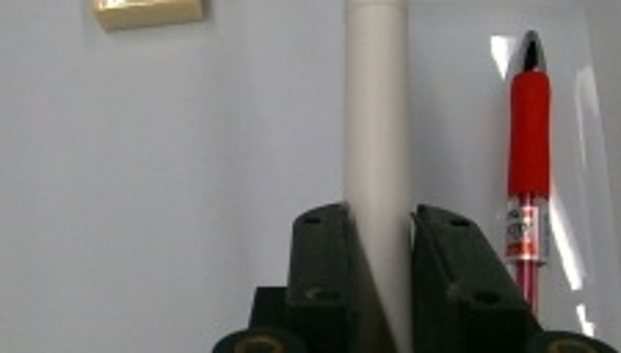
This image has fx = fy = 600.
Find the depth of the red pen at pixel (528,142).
Estimated at 17.2 cm.
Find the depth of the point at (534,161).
Estimated at 17.0 cm.
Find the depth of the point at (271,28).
Estimated at 19.6 cm.
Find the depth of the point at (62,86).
Estimated at 18.9 cm.
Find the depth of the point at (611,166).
Estimated at 18.1 cm.
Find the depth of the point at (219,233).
Estimated at 17.4 cm.
